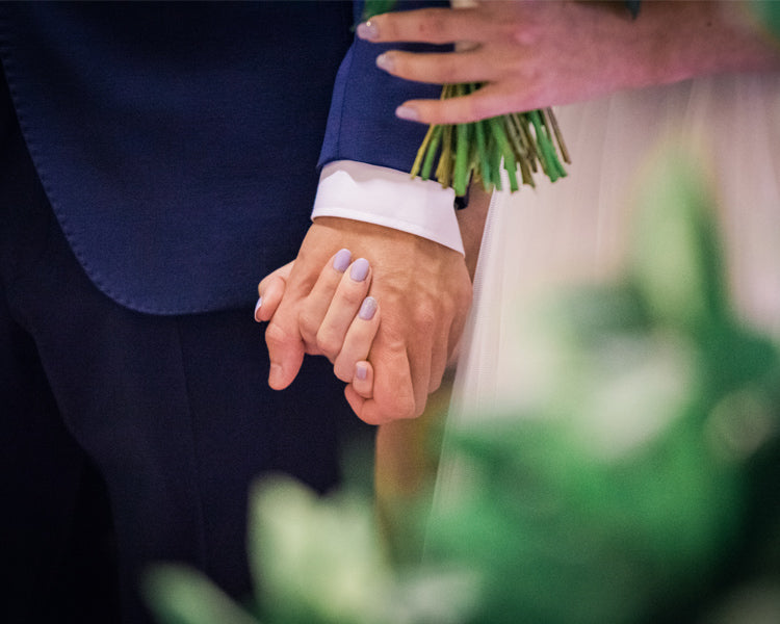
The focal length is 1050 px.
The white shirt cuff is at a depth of 589 mm.
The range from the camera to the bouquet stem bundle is 567 mm.
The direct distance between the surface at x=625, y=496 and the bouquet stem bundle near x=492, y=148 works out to 298 mm.
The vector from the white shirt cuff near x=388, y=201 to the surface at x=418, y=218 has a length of 20 mm.
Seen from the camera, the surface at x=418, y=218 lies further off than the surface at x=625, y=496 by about 280 mm.
